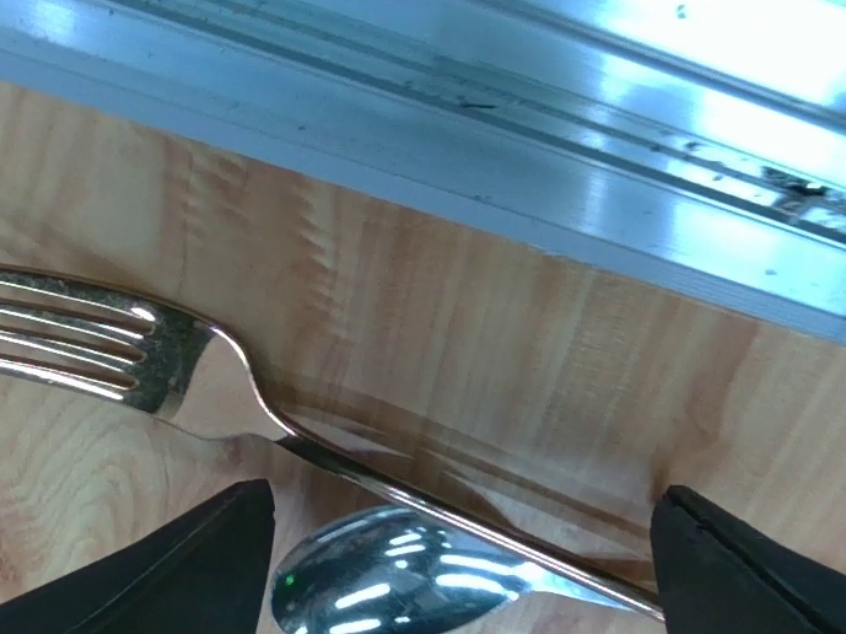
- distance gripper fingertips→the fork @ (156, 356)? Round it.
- approximately 0.06 meters
